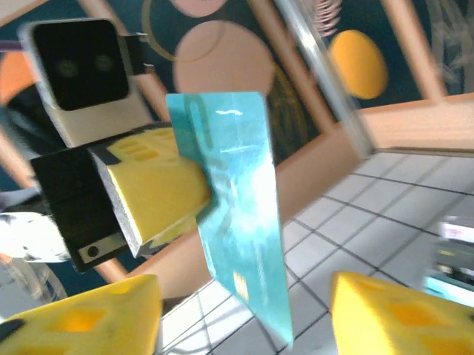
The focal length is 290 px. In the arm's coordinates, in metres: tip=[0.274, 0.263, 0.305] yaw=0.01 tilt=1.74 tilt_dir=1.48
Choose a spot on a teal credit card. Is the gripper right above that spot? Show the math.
Teal credit card: at (221, 129)
Where the gripper would land: (268, 325)
Offset right in the image ≈ 0.019 m (measured parallel to the ground, though from here the point appears left of the landing spot)
Offset up in the image ≈ 0.007 m
Image right, in the arm's axes = (cos(yaw), sin(yaw)) = (cos(0.01), sin(0.01)) = (1.000, 0.010)
Image up, in the arm's axes = (-sin(yaw), cos(yaw)) = (-0.010, 1.000)
Move = offset right × image right + offset up × image up = 0.019 × (1.000, 0.010) + 0.007 × (-0.010, 1.000) = (0.019, 0.007) m
New position = tip + move = (0.274, 0.263) + (0.019, 0.007) = (0.293, 0.270) m
Distance to move = √(0.019² + 0.007²) = 0.02025 m
Lined up (within 0.02 m)? 0.02025 ≥ 0.02, so no
